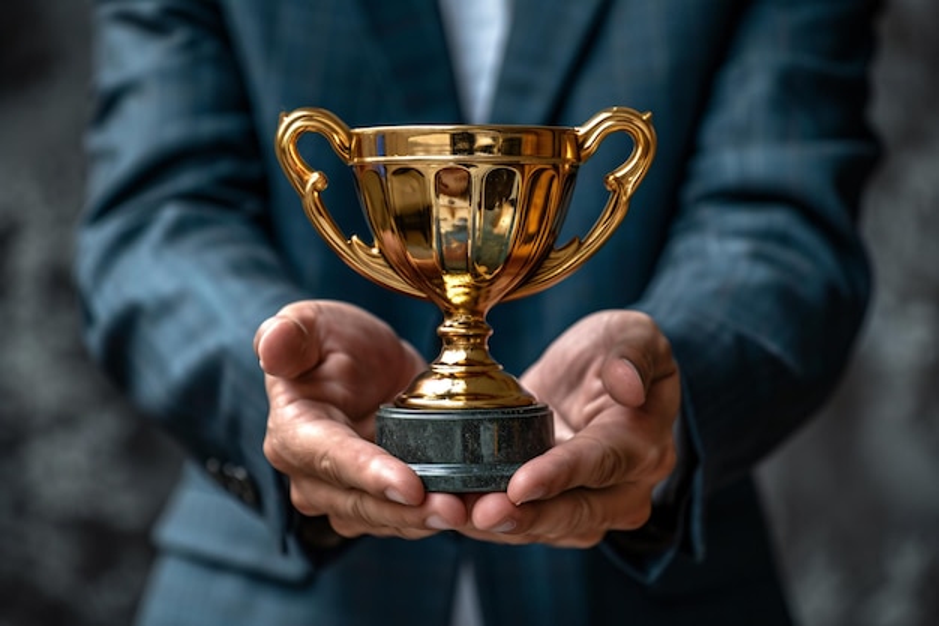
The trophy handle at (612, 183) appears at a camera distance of 39 in.
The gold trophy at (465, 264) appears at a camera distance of 38 in.
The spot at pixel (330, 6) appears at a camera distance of 48 in.
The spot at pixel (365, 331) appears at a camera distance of 40 in.
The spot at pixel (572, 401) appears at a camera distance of 41 in.
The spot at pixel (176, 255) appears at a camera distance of 47 in.
